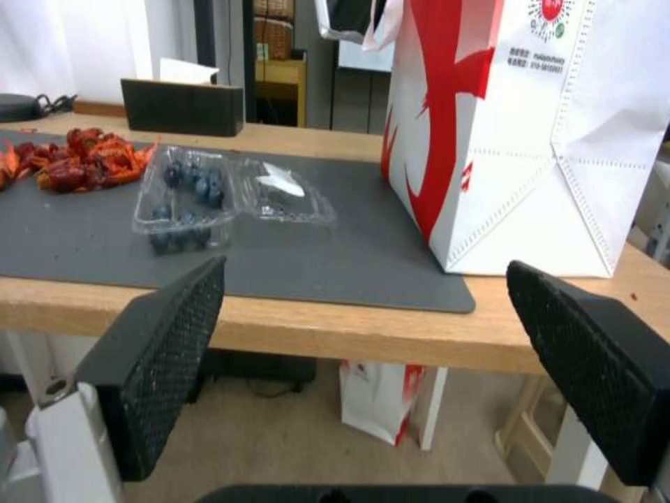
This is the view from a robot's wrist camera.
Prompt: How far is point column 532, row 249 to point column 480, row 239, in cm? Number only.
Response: 6.1

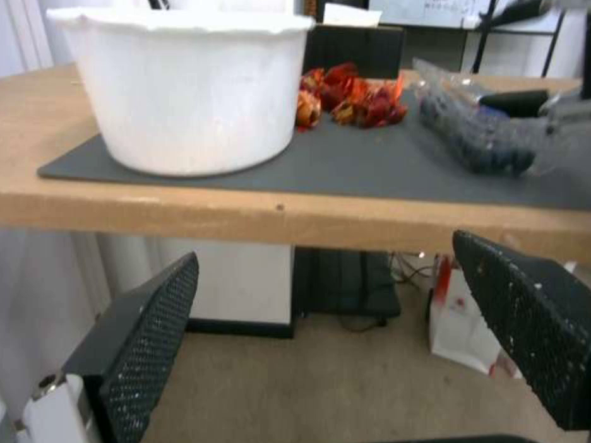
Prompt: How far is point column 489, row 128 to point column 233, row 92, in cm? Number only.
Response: 23.5

